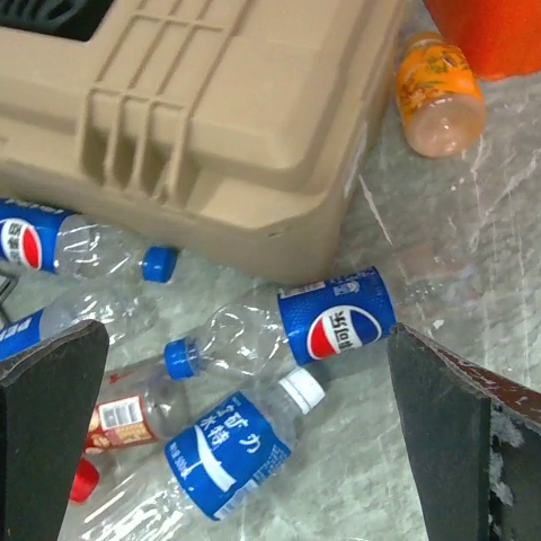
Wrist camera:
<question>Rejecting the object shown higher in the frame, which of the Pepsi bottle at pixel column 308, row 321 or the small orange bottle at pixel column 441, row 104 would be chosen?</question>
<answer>The Pepsi bottle</answer>
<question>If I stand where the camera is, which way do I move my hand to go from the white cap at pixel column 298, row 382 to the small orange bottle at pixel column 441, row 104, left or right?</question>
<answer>Right</answer>
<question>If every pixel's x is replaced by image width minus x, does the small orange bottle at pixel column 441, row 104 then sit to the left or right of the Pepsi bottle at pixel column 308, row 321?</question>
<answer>Left</answer>
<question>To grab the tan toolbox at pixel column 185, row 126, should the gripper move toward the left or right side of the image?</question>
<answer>Left</answer>
